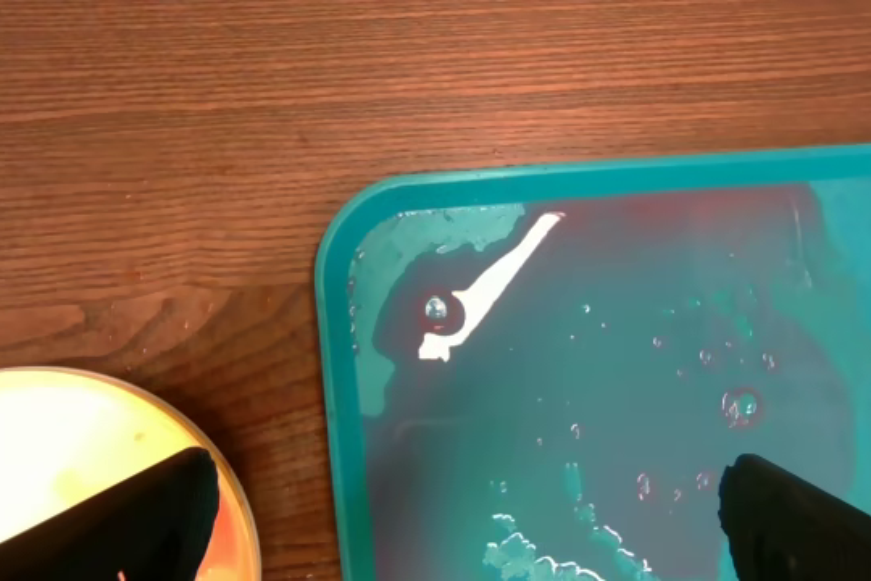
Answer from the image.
After a 140 millimetres push forward along its pointing axis, is the end effector still shy of the yellow plate located at (50, 452)?
1: No
2: Yes
-> 1
The gripper needs to line up with the yellow plate located at (50, 452); what side-to-side move does that take?
1: 182 millimetres to the left
2: 182 millimetres to the right
-> 1
